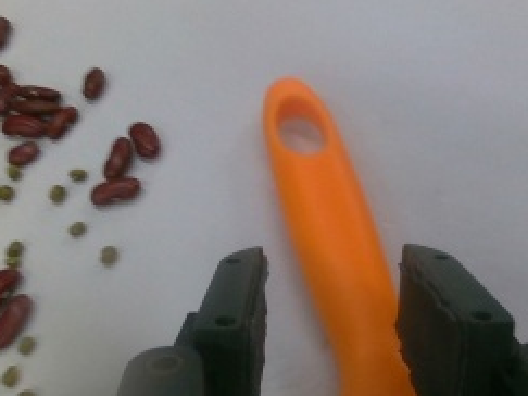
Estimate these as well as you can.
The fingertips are 26 mm off the table.
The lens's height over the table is 131 mm.
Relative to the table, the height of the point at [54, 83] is 0 mm.
